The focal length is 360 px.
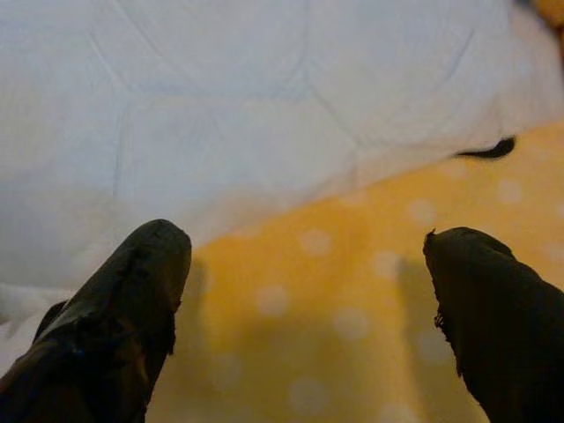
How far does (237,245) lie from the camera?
0.437ft

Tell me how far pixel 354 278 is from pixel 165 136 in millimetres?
93

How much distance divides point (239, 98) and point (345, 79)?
5.2 cm

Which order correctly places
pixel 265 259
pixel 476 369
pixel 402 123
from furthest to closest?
pixel 402 123 → pixel 265 259 → pixel 476 369

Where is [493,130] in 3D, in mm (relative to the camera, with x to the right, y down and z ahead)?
(104, -39, 176)

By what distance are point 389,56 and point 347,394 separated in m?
0.153

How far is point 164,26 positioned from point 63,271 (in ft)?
0.369

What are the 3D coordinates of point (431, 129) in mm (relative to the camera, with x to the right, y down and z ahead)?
(71, -38, 170)

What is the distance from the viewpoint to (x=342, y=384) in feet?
0.353

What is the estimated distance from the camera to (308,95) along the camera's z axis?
0.534 feet

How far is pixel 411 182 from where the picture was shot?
5.93 inches

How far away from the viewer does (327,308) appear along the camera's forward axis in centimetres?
11.8

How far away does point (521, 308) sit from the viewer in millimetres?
66

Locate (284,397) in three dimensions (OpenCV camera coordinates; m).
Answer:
(0.001, 0.056, 0.107)

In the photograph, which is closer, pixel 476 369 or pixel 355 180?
pixel 476 369

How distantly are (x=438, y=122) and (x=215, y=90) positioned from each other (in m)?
0.106

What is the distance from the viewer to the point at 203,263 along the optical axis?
128mm

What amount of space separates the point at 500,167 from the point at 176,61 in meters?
0.145

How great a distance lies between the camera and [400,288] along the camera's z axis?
123 mm

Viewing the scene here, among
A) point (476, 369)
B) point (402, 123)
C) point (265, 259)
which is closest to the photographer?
point (476, 369)

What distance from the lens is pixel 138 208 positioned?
140mm

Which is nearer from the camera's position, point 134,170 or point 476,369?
point 476,369

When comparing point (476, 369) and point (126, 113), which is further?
point (126, 113)
